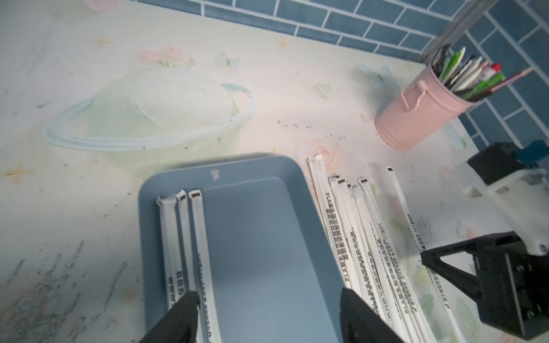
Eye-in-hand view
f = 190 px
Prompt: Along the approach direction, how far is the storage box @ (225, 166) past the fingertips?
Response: 5.9 inches

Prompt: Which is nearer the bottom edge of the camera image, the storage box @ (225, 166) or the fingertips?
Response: the fingertips

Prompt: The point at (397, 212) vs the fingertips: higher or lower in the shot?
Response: higher

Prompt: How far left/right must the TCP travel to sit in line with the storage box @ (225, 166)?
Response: 2.0 inches left

